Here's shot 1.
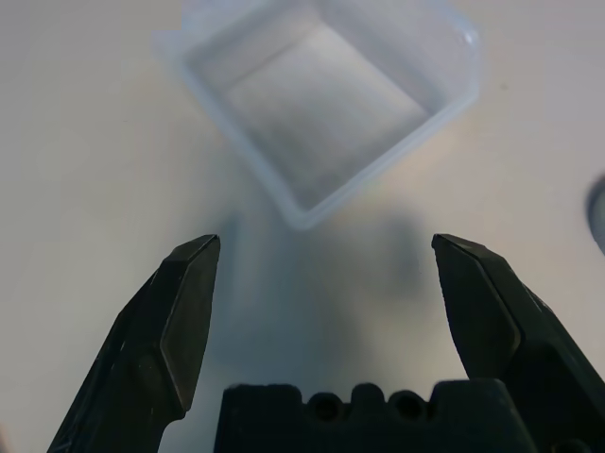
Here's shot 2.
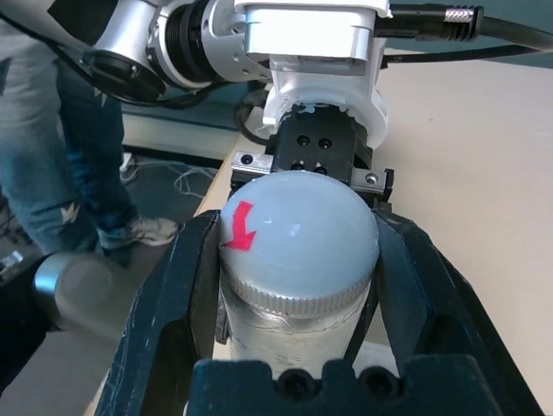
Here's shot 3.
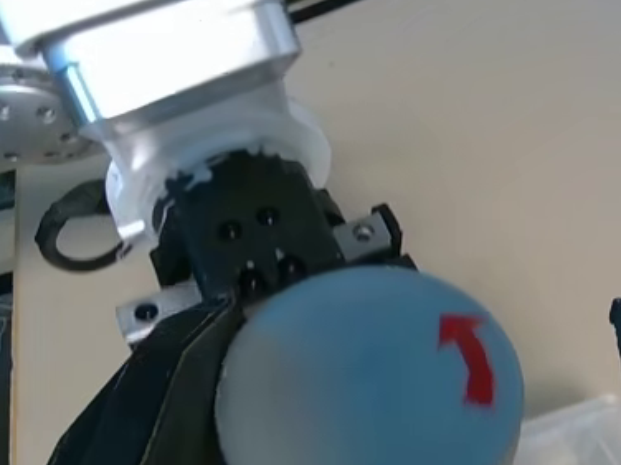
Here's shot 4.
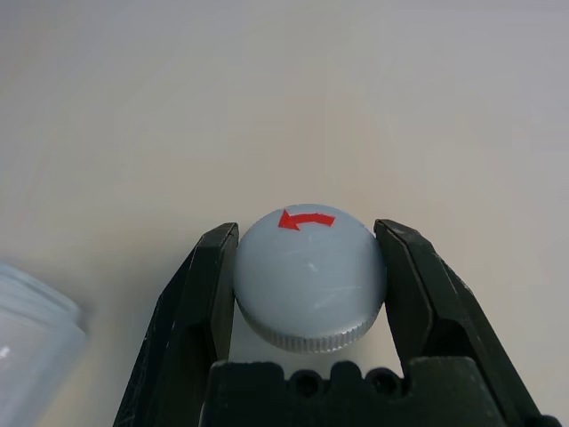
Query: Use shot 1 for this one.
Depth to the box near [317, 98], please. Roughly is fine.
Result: 7 inches
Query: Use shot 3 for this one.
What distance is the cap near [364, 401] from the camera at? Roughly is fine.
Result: 4 inches
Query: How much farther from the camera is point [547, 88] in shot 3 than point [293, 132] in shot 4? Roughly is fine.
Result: 10 inches
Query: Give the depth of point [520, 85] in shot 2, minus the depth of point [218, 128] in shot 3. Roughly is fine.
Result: 16 inches
